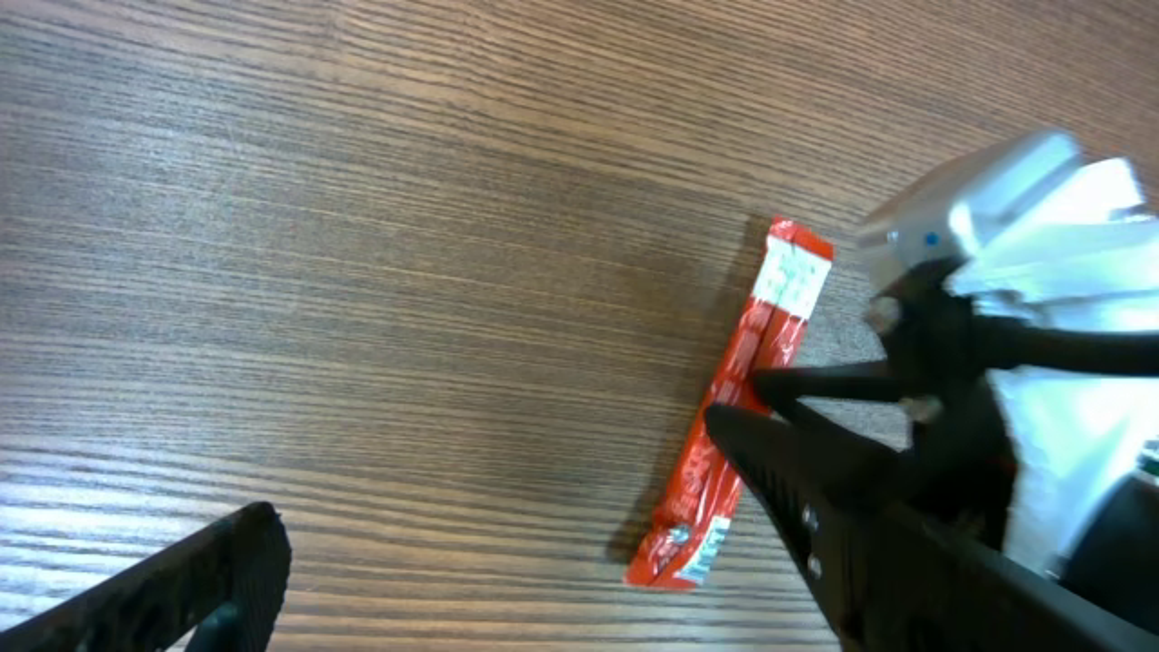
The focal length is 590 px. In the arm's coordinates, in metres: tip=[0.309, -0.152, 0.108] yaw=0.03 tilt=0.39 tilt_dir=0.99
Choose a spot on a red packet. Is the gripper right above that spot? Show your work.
Red packet: pixel (670, 567)
Going straight down, the gripper lands at: (499, 375)
Gap right in the picture ≈ 0.066 m
Gap up in the picture ≈ -0.078 m
Picture right, in the arm's axes = (cos(yaw), sin(yaw)) = (cos(0.03), sin(0.03)) = (1.000, 0.030)
Picture up, in the arm's axes = (-sin(yaw), cos(yaw)) = (-0.030, 1.000)
Move = gap right * picture right + gap up * picture up = 0.066 * (1.000, 0.030) + (-0.078) * (-0.030, 1.000) = (0.068, -0.076) m
Target = tip + move = (0.309, -0.152) + (0.068, -0.076) = (0.377, -0.228) m
Length of the move = sqrt(0.068^2 + (-0.076)^2) = 0.102 m
Lined up (within 0.02 m)? 0.102 >= 0.02, so no
